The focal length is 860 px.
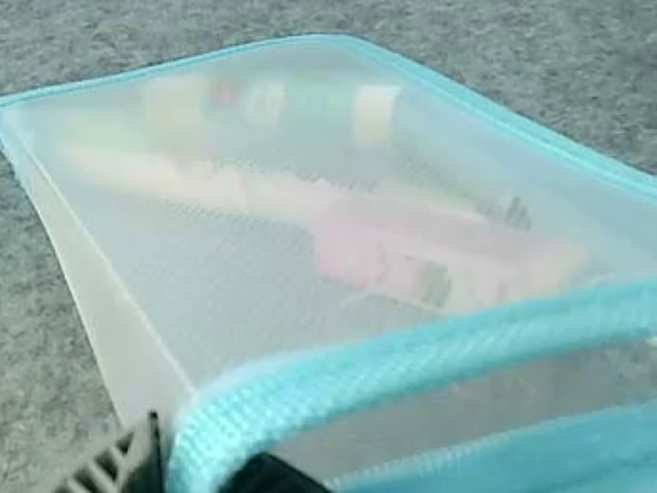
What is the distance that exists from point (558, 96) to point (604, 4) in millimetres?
45

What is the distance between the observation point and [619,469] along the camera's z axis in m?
0.143

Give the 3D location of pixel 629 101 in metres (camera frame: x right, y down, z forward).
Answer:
(0.086, -0.041, 0.260)

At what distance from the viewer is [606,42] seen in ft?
0.908

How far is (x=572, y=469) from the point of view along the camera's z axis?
5.58 inches

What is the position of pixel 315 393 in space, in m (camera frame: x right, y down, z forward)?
(-0.002, 0.020, 0.113)

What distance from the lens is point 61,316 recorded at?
227 mm

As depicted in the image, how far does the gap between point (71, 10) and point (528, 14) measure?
16.3cm

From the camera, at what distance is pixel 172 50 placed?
0.299 m

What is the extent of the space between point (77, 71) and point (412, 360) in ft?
0.713

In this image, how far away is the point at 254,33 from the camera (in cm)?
30.1

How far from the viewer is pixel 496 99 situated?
267 millimetres

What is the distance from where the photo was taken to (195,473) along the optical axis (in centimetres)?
11.2

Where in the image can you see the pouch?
(286, 265)
